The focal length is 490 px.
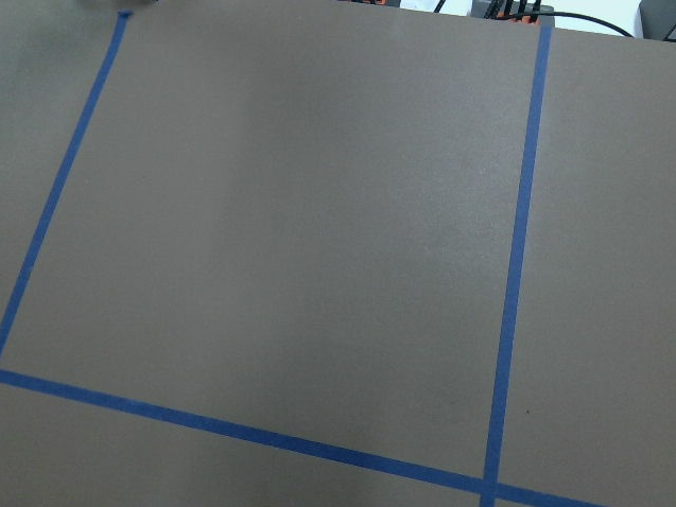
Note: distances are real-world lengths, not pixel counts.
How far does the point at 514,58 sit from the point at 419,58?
0.280 ft

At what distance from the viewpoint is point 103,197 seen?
0.43m

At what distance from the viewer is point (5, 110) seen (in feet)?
1.51

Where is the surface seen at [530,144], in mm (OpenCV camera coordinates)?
(165, -93, 420)

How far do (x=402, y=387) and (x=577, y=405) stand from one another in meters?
0.13

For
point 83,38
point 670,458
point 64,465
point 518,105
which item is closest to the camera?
point 670,458

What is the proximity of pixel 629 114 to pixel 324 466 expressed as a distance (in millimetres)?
386

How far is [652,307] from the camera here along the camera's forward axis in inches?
14.74

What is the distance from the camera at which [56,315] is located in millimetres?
400

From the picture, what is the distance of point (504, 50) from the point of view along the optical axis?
1.467ft

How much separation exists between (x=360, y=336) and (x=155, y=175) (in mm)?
228

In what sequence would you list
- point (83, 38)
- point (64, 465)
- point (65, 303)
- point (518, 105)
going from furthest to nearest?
point (83, 38), point (518, 105), point (65, 303), point (64, 465)

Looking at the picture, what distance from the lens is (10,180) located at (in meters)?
0.44

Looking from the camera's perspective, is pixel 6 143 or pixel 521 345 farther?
pixel 6 143

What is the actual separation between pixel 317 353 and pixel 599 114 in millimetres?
317

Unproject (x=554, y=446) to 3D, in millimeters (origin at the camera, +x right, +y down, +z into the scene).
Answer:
(155, 138, 350)

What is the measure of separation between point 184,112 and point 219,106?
1.29 inches

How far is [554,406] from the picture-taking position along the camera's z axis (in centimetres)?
35.8

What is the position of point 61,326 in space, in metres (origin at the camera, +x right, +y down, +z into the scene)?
(-0.224, 0.059, 0.397)

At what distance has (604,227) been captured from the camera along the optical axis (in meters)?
0.39

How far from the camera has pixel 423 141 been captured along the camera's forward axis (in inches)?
16.76

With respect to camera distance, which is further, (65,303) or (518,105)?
(518,105)
